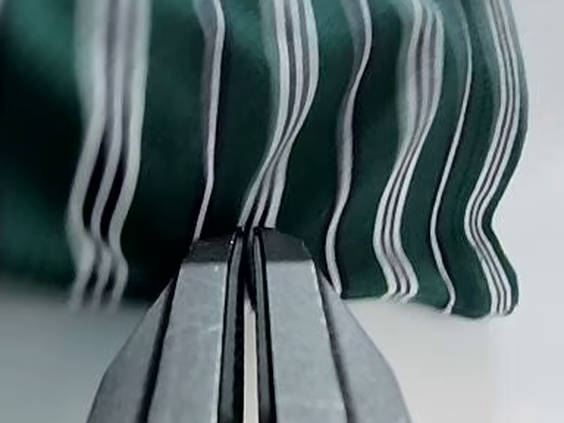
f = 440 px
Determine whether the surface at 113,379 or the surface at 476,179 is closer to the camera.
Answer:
surface at 113,379
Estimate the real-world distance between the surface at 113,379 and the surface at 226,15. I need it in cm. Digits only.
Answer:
7.4
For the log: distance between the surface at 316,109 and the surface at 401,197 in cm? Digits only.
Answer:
3.7
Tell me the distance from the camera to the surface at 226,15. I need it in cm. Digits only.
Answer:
9.4
